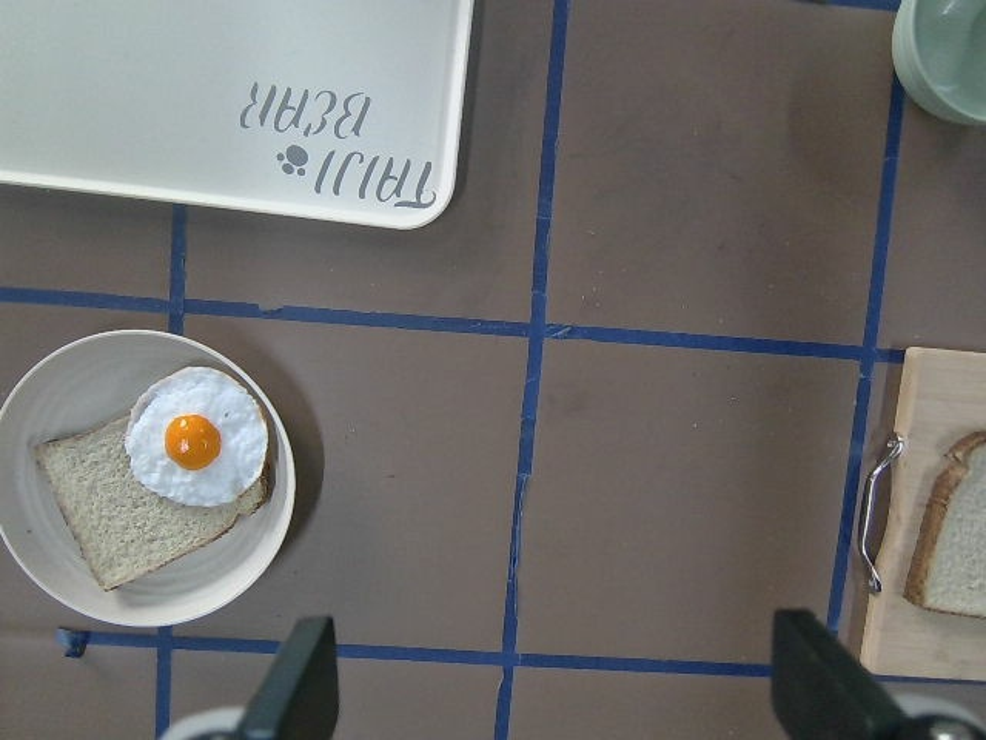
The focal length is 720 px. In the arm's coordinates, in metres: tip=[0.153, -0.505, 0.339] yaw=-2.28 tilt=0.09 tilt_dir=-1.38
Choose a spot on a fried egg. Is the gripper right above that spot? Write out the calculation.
Fried egg: pixel (196, 430)
Spot straight below the gripper: (492, 438)
Error right in the picture ≈ -0.188 m
Error up in the picture ≈ 0.014 m
Picture right, in the arm's axes = (cos(yaw), sin(yaw)) = (cos(-2.28), sin(-2.28)) = (-0.651, -0.759)
Picture up, in the arm's axes = (-sin(yaw), cos(yaw)) = (0.759, -0.651)
Move = error right × picture right + error up × picture up = -0.188 × (-0.651, -0.759) + 0.014 × (0.759, -0.651) = (0.133, 0.134) m
Goal = tip + move = (0.153, -0.505) + (0.133, 0.134) = (0.286, -0.371) m
Distance to move = √(0.133² + 0.134²) = 0.189 m
Lined up (within 0.02 m)? 0.189 ≥ 0.02, so no
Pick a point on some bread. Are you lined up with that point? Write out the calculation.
Bread: pixel (128, 531)
Spot straight below the gripper: (492, 438)
Error right in the picture ≈ -0.240 m
Error up in the picture ≈ -0.052 m
Picture right, in the arm's axes = (cos(yaw), sin(yaw)) = (cos(-2.28), sin(-2.28)) = (-0.651, -0.759)
Picture up, in the arm's axes = (-sin(yaw), cos(yaw)) = (0.759, -0.651)
Move = error right × picture right + error up × picture up = -0.240 × (-0.651, -0.759) + (-0.052) × (0.759, -0.651) = (0.117, 0.216) m
Goal = tip + move = (0.153, -0.505) + (0.117, 0.216) = (0.270, -0.289) m
Distance to move = √(0.117² + 0.216²) = 0.246 m
Lined up (within 0.02 m)? 0.246 ≥ 0.02, so no
